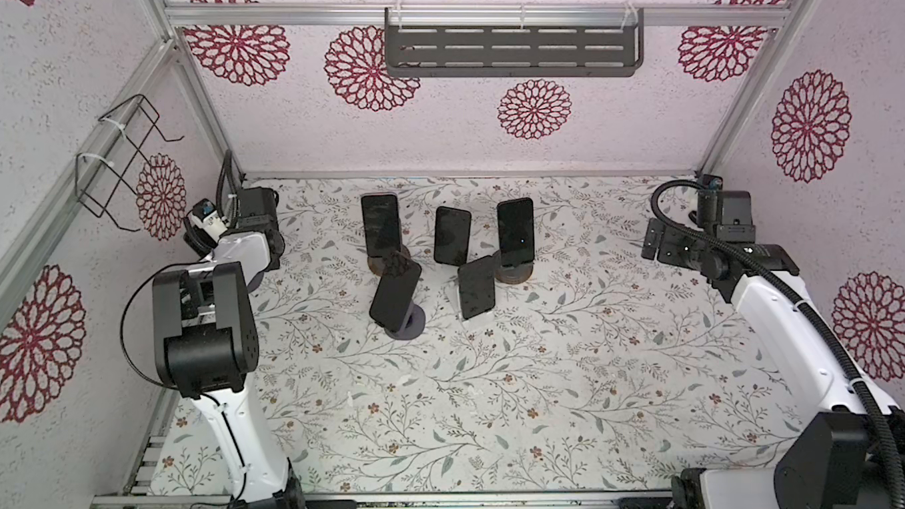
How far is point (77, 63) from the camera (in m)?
0.751
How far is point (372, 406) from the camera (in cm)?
87.7
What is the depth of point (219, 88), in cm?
108.5
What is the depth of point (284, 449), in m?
0.832
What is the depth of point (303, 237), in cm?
112.3
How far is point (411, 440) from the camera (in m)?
0.840
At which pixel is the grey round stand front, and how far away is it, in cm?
(414, 321), 98.4 cm
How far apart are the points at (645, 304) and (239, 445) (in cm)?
77.7
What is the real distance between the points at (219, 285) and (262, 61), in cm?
65.1
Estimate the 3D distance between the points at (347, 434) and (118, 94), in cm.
69.6
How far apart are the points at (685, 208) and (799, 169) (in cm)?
25.6
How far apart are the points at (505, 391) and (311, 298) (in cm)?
43.1
